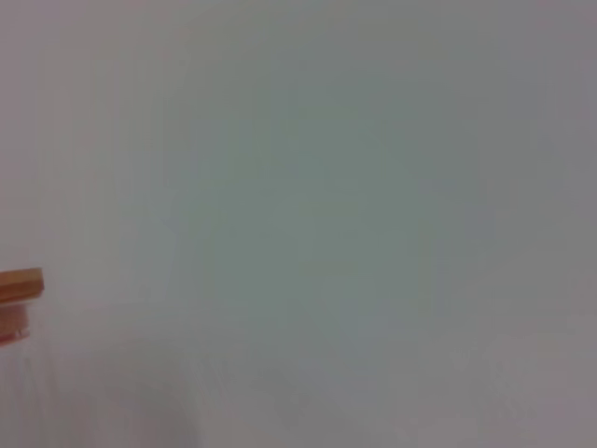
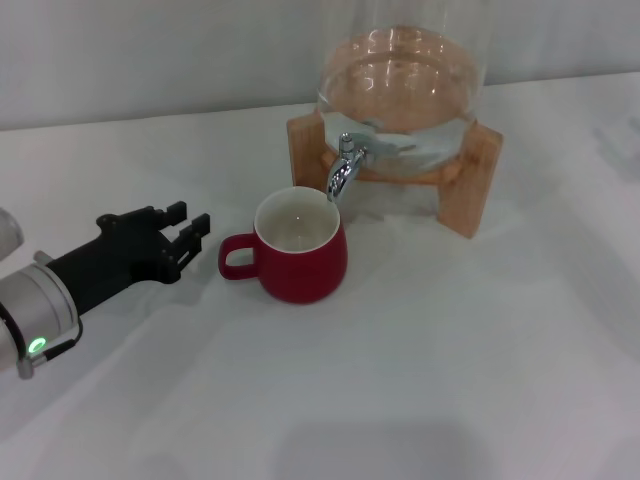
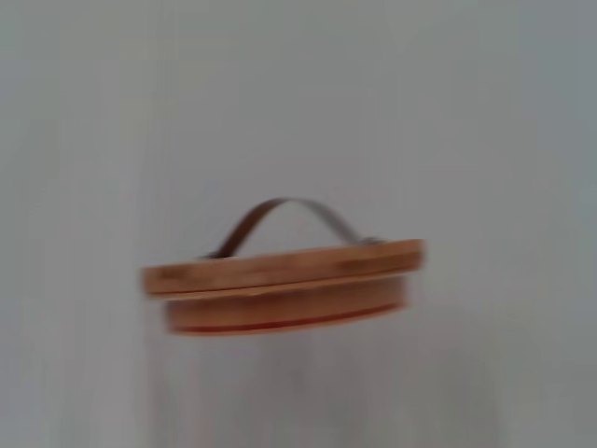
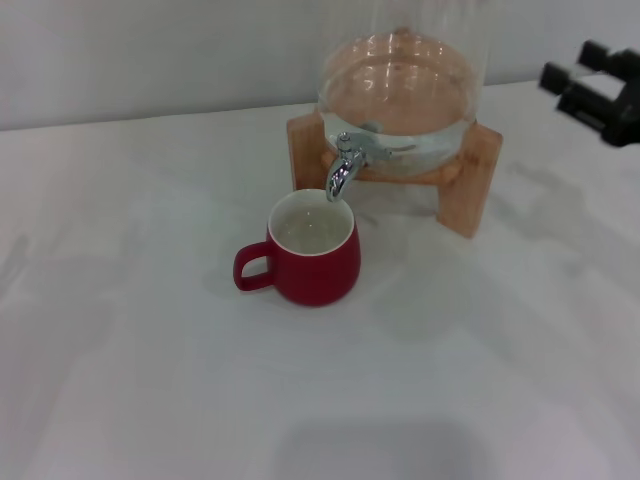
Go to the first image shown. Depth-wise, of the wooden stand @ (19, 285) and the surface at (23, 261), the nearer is the wooden stand @ (19, 285).
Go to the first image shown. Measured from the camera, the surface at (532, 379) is 34 cm away.
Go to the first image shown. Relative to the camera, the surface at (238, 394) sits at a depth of 37 cm.
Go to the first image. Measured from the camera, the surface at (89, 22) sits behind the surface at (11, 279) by 13 cm.
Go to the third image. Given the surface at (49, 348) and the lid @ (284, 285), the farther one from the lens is the surface at (49, 348).
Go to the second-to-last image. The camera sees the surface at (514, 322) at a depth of 38 cm.
